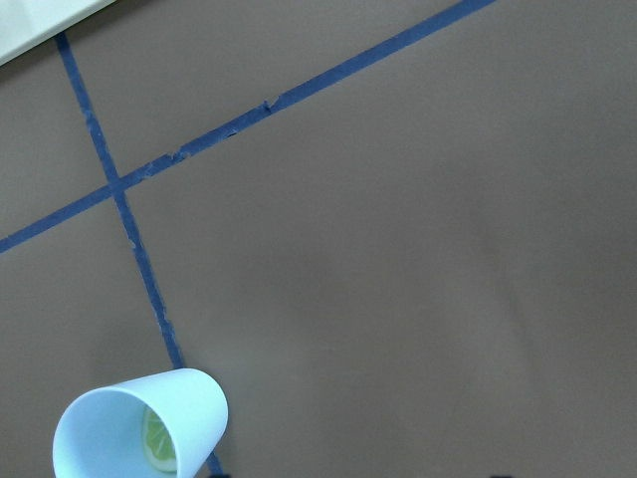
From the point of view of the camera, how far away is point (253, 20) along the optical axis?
12.50 inches

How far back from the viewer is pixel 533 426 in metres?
0.270

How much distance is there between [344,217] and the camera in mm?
300

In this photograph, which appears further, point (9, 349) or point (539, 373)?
point (9, 349)

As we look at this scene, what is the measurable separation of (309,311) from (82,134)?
0.716 feet

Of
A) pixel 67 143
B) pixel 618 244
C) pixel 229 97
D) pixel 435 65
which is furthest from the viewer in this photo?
pixel 67 143

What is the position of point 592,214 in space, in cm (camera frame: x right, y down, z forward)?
(15.8, -1.3, 26.6)

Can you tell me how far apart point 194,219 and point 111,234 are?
68mm

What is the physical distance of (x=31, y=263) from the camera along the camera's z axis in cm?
35.6

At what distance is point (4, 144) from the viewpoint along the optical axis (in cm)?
36.4

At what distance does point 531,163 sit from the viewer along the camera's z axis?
0.274m

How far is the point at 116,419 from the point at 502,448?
9.32 inches

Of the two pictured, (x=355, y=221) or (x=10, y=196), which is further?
(x=10, y=196)

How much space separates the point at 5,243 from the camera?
1.187ft

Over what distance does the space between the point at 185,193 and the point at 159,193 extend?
20 millimetres

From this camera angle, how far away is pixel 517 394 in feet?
0.896

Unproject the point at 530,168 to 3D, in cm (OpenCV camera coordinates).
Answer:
(12.6, -4.1, 27.4)

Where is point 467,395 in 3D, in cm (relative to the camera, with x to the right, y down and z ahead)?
(9.0, 9.6, 28.0)

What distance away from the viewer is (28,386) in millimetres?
354

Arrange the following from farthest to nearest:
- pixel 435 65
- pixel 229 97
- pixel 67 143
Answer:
1. pixel 67 143
2. pixel 229 97
3. pixel 435 65

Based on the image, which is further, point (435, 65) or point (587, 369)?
point (435, 65)

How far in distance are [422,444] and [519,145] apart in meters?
0.192

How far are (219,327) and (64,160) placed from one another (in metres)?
0.177
